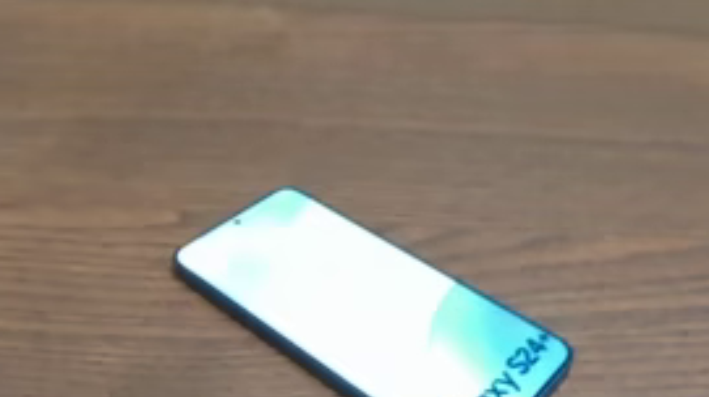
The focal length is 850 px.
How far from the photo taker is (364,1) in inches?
24.24

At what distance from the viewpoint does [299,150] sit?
459 millimetres

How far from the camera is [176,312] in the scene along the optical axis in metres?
0.357

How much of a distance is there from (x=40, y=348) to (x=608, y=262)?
0.805 feet

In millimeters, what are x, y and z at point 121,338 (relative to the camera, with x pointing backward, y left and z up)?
(-343, 92, -55)

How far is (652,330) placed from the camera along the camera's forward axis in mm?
358

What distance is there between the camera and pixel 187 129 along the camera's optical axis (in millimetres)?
469

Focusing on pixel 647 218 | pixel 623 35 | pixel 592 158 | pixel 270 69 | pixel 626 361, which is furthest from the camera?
pixel 623 35

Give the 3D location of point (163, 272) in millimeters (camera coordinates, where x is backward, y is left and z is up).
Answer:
(-376, 83, -32)

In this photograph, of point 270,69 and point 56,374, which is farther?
point 270,69

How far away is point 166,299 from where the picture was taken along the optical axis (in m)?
0.362

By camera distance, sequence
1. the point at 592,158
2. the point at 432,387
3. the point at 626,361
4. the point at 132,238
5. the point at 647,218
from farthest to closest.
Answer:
the point at 592,158 → the point at 647,218 → the point at 132,238 → the point at 626,361 → the point at 432,387

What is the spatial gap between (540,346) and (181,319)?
143 mm

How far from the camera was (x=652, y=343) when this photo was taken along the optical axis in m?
0.351

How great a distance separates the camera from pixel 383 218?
1.351ft

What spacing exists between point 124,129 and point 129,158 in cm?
2.8

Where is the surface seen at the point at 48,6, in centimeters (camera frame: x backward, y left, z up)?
(-59.4, 21.8, 13.7)

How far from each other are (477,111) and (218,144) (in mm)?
152

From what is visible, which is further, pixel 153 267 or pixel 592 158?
pixel 592 158

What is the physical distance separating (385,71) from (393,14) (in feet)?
0.296

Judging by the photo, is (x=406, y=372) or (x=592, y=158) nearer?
(x=406, y=372)

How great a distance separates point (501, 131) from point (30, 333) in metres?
0.268

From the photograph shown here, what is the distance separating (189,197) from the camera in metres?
0.420
